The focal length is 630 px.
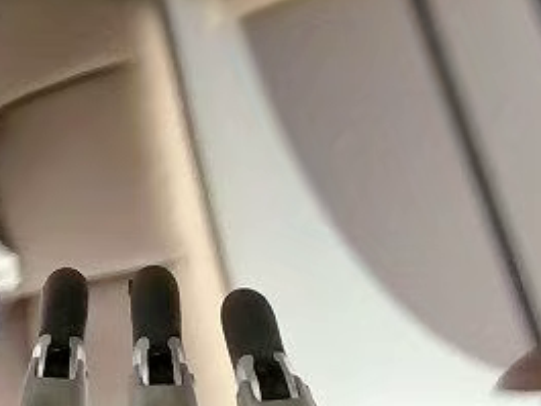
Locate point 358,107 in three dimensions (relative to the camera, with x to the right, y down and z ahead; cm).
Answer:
(8.5, -9.9, 70.2)

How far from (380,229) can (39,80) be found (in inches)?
14.62

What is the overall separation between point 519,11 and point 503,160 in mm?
143

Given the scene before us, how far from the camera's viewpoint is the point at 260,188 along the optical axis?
720mm

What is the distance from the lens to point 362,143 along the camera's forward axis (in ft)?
2.295

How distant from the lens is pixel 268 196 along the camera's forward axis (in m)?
0.719

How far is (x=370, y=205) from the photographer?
697mm

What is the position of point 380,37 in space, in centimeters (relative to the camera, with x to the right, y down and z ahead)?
(10.6, -17.0, 70.2)

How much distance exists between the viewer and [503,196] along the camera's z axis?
0.691 meters

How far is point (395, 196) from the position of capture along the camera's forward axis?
0.693 m

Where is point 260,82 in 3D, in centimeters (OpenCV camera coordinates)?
(-1.1, -13.3, 72.5)

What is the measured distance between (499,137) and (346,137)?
0.428ft

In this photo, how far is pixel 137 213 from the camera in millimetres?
616

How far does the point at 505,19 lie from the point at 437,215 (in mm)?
198

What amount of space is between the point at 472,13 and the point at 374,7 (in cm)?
8.7

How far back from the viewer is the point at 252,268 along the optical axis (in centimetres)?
71.9

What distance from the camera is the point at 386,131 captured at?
2.282ft

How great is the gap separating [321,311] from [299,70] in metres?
0.254
